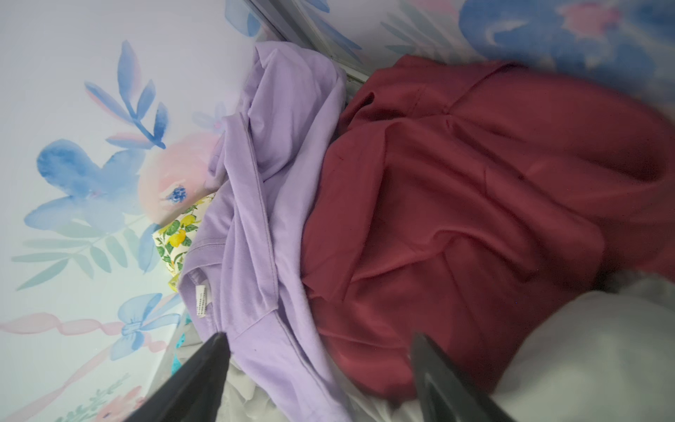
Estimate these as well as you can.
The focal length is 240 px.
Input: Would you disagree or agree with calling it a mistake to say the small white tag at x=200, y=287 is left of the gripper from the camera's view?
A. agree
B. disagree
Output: B
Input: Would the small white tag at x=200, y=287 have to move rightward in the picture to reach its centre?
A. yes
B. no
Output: A
